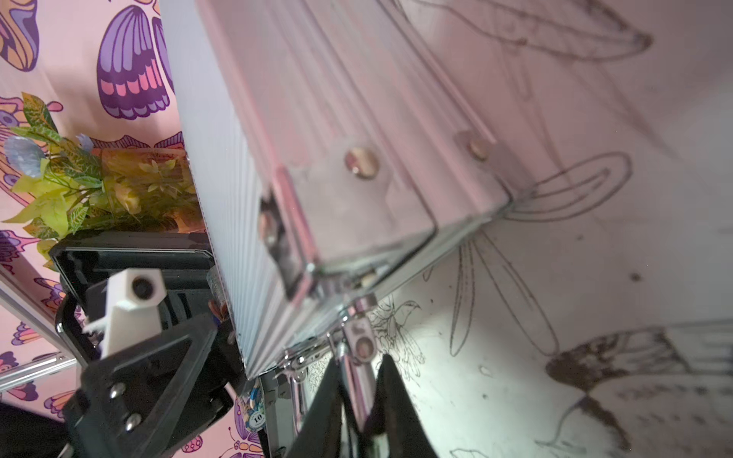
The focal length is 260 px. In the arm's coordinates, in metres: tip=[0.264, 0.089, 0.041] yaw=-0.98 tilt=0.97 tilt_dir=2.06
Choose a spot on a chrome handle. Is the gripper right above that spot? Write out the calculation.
Chrome handle: pixel (359, 344)
Going straight down, the gripper lands at: (426, 330)
Gap right in the image ≈ 0.013 m (measured in the arm's xy plane; from this camera angle, the point appears left of the landing spot)
Gap up in the image ≈ 0.028 m (measured in the arm's xy plane; from this camera angle, the point appears below the landing spot)
Image right, in the arm's axes = (cos(yaw), sin(yaw)) = (cos(-0.98), sin(-0.98)) = (0.557, -0.830)
Image up, in the arm's axes = (-sin(yaw), cos(yaw)) = (0.830, 0.557)
Move = gap right · image right + gap up · image up = 0.013 · (0.557, -0.830) + 0.028 · (0.830, 0.557) = (0.030, 0.005) m
Goal = tip + move = (0.264, 0.089) + (0.030, 0.005) = (0.294, 0.094) m
Distance to move = √(0.030² + 0.005²) = 0.030 m
Lined up (within 0.02 m)? 0.030 ≥ 0.02, so no
